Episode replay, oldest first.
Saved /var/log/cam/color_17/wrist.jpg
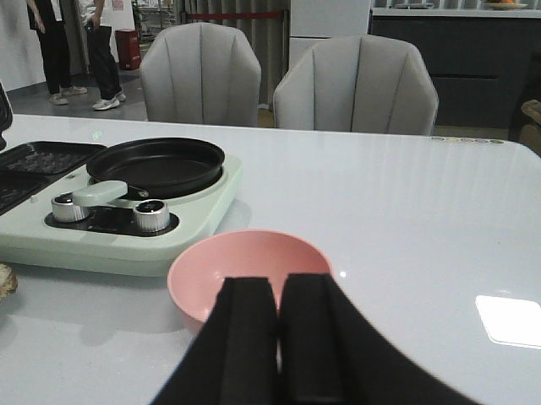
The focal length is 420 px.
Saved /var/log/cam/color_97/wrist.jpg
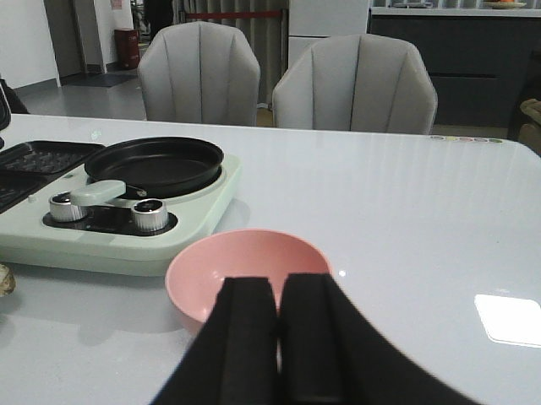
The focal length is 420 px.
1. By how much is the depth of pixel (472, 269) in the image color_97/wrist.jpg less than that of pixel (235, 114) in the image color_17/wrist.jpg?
1318 millimetres
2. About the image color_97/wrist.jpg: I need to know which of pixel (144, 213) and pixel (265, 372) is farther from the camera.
Pixel (144, 213)
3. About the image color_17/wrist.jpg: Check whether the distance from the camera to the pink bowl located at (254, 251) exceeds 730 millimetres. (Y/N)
N
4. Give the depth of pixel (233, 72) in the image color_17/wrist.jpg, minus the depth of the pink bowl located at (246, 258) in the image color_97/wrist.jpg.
1314 millimetres
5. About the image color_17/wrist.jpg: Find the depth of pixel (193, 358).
77 millimetres
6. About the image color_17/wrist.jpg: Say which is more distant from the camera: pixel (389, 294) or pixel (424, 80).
Pixel (424, 80)
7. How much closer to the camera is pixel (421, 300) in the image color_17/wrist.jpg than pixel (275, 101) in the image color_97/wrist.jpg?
856 millimetres
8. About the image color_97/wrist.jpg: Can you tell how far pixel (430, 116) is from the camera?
1141 millimetres
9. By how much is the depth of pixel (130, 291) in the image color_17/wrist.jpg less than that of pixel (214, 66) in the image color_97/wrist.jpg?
1329 millimetres
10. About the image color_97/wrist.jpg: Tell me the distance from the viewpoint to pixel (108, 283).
412 millimetres
